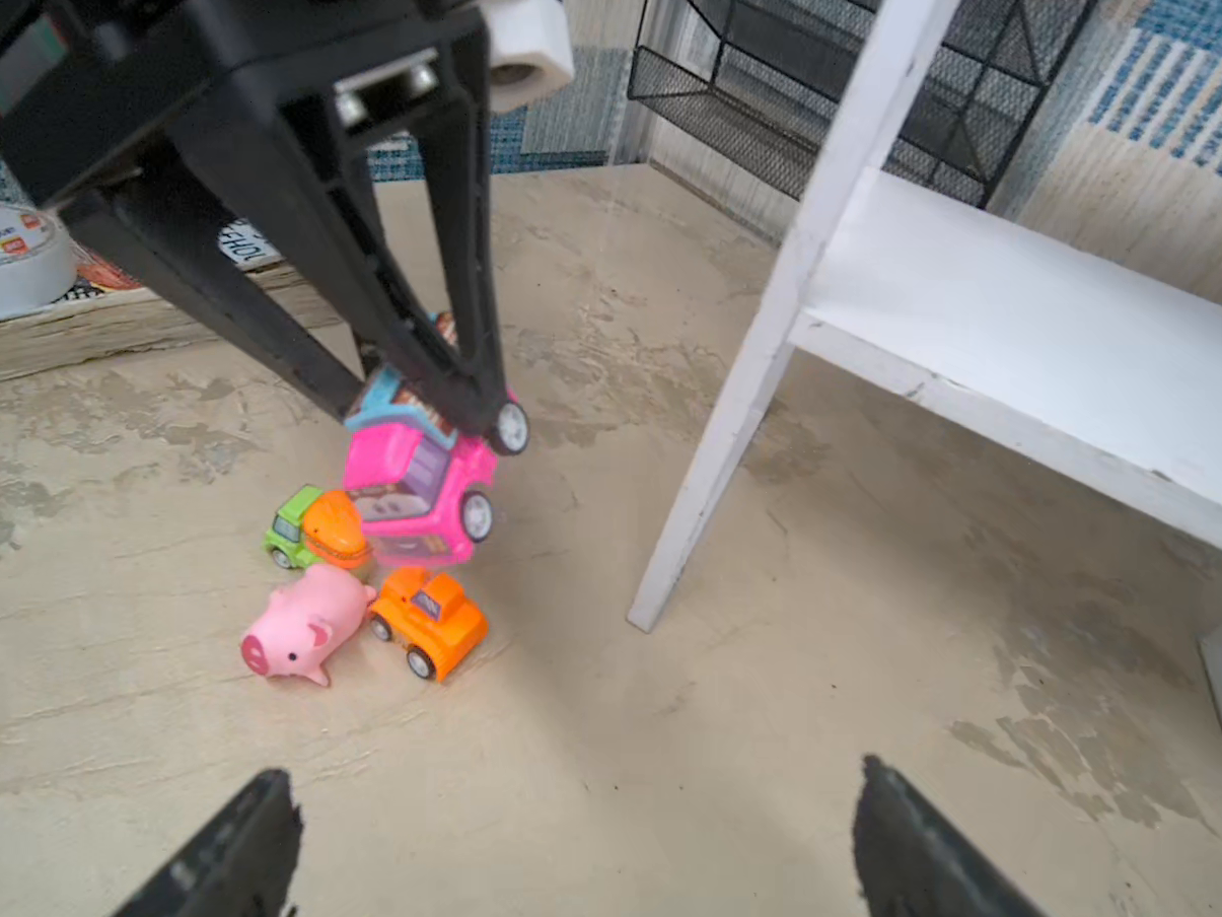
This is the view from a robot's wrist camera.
Question: closer to camera: the pink pig or the pink multicolour car near (416, 487)? Answer in a sentence.
Answer: Comparing the pink pig and the pink multicolour car near (416, 487), the smaller distance from the camera belongs to the pink multicolour car.

Question: closer to camera: the orange car near (422, 609) or the book? Answer in a sentence.
Answer: Comparing the orange car near (422, 609) and the book, the smaller distance from the camera belongs to the orange car.

Question: check: width of the pink multicolour car near (416, 487) < 60mm? (Y/N)
Answer: Y

Question: How wide should I open the fingers to get around the orange car near (422, 609)? Answer in mm. Answer in a sentence.
Answer: The physical width of the orange car near (422, 609) comes out to 30mm.

